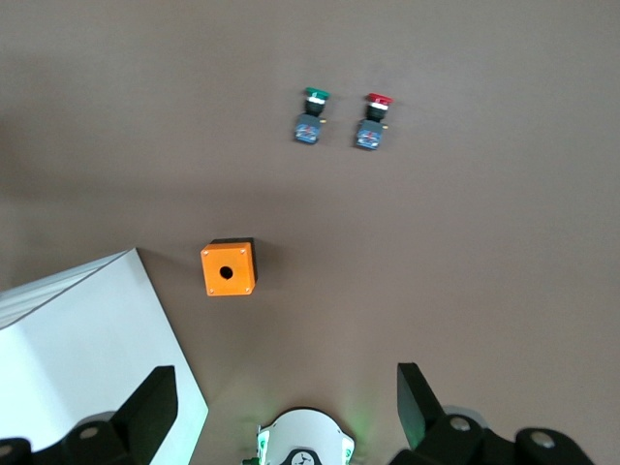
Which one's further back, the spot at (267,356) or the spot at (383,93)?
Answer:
spot at (267,356)
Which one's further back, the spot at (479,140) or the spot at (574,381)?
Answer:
spot at (574,381)
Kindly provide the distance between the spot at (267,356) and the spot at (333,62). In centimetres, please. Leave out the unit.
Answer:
52.0
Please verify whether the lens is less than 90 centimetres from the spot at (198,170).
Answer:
yep
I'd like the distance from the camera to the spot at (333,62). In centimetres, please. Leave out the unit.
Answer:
56.1
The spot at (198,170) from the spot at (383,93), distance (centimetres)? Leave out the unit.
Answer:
31.9
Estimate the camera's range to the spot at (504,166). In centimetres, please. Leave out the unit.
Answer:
58.7
